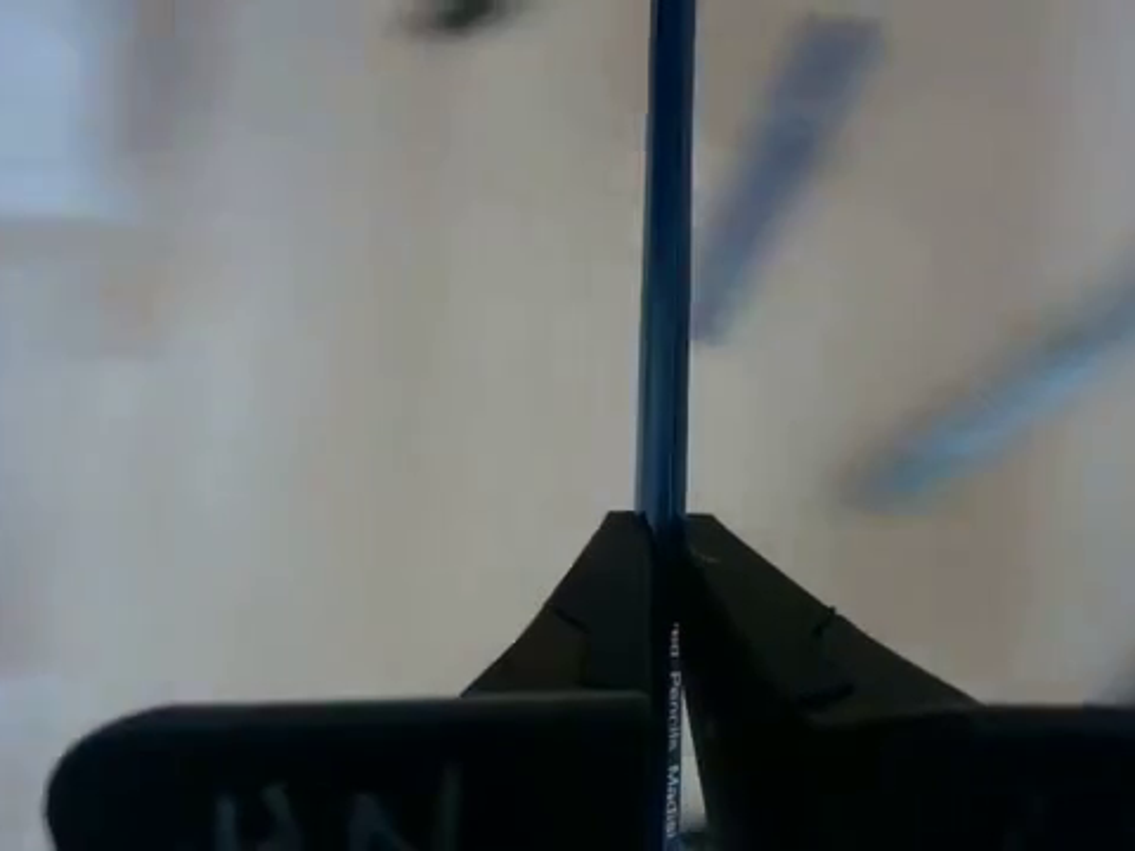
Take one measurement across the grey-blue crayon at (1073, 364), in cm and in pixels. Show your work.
Actual size ≈ 1.2 cm
Edge pixels: (1052, 336), (1086, 382)
Size in the image = √((1086 − 1052)² + (382 − 336)²) = 57 px
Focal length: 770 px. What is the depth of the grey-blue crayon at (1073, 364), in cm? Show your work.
Depth = focal length × actual size / size in the image = 770 × 1.2 / 57 = 16.2 cm
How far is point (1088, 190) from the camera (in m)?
0.164
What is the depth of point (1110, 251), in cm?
16.2
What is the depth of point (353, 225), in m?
0.228
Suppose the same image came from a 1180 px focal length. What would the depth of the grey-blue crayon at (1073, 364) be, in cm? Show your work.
Depth = focal length × actual size / size in the image = 1180 × 1.2 / 57 = 24.8 cm
